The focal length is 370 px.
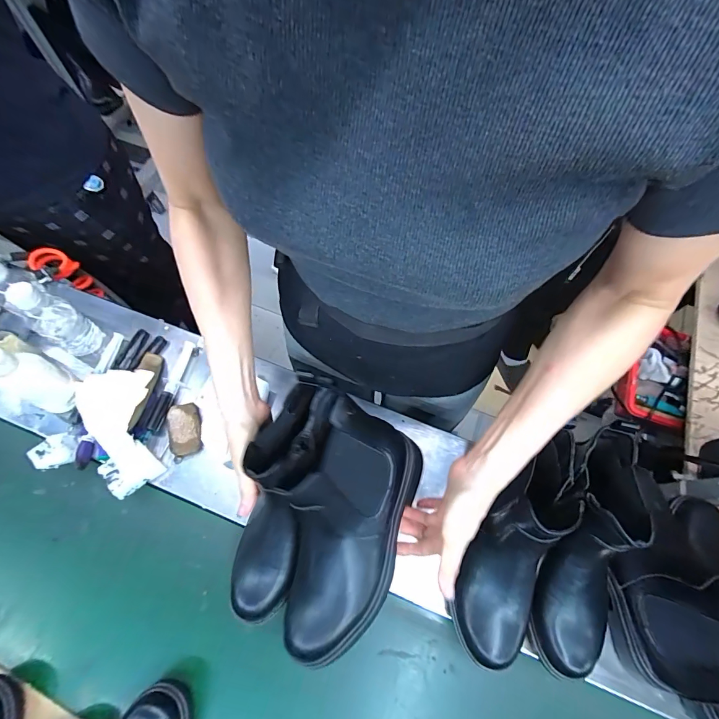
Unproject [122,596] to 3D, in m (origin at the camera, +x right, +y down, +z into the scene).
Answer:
(-0.326, 0.328, 0.488)

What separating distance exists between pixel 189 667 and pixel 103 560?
187 mm

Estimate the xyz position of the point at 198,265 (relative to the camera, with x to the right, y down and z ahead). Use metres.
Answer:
(-0.161, -0.092, 0.377)

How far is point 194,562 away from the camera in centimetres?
50.3

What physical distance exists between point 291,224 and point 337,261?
0.036 m

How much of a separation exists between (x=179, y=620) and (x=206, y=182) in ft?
1.772

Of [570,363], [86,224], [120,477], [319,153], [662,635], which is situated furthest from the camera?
[86,224]

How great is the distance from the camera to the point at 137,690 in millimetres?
438

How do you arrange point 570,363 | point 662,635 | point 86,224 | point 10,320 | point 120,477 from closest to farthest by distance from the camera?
point 570,363 → point 662,635 → point 120,477 → point 10,320 → point 86,224

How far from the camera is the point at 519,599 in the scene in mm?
403

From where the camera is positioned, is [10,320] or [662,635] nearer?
[662,635]

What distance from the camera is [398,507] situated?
1.336 feet

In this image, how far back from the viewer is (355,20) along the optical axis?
15.9cm

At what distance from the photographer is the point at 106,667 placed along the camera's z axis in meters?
0.453

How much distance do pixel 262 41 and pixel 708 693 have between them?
2.062 ft

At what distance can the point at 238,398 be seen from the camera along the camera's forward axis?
0.405 m

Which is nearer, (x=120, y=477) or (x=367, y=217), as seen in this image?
(x=367, y=217)

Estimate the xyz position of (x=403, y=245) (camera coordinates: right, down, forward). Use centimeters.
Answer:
(2.6, -6.7, 22.5)

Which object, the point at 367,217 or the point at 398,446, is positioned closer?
the point at 367,217

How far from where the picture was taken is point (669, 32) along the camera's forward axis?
13.4cm

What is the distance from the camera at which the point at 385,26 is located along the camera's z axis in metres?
0.156

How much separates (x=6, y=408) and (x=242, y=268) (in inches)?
18.41

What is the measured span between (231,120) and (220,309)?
22.3 cm
